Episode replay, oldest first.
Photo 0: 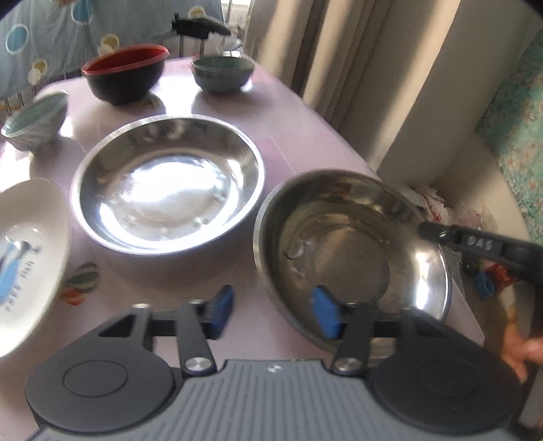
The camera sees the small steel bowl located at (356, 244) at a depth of 24 cm.
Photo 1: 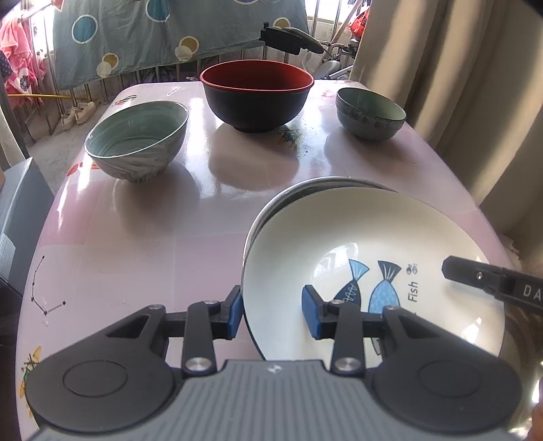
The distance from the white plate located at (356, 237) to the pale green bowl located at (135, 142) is 28 cm.
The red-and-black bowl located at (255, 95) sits 26 cm from the camera.
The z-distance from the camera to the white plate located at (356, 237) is 20 cm.
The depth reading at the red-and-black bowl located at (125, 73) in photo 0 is 27 cm.
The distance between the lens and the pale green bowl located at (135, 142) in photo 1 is 27 cm.
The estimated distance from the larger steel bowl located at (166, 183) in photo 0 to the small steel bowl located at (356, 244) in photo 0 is 20 cm.
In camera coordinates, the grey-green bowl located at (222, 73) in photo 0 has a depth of 34 cm.
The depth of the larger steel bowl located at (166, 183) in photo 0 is 24 cm.
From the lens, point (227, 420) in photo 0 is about 4 cm away.
